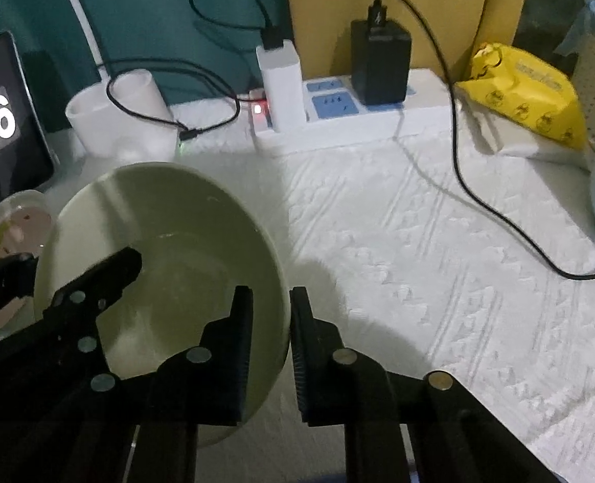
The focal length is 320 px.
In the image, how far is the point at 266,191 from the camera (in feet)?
0.763

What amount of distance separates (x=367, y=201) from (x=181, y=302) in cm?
14.2

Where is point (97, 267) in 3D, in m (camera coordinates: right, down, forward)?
(-0.088, 0.013, 0.120)

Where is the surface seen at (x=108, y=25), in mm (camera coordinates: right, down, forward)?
(-158, -181, 184)

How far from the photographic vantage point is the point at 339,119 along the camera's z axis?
233 millimetres

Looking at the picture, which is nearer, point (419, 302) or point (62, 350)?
point (62, 350)

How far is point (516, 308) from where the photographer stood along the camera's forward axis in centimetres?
17.0

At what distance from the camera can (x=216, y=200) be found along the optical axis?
5.19 inches

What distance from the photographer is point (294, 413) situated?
156 millimetres

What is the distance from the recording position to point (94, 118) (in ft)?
0.684

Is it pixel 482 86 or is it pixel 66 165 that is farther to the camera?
pixel 66 165

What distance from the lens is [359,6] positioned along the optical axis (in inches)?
8.03

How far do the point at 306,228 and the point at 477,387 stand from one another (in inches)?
6.07

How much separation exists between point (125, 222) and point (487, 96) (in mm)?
286

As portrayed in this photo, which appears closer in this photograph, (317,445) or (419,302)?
(317,445)

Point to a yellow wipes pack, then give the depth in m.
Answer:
[528, 98], 0.196 m

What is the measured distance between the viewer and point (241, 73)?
0.889ft

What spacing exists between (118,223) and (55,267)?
42mm
